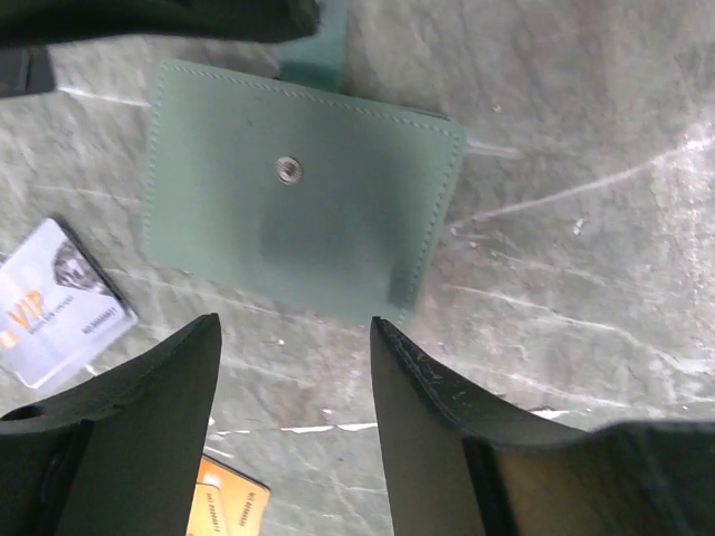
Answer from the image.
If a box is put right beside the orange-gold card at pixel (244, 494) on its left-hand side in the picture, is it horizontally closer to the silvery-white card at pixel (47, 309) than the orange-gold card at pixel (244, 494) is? yes
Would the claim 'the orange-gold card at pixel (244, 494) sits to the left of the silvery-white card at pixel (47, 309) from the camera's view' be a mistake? yes
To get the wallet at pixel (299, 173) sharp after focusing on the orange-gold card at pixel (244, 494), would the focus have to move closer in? yes
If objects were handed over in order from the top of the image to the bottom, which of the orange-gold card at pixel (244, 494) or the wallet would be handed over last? the orange-gold card
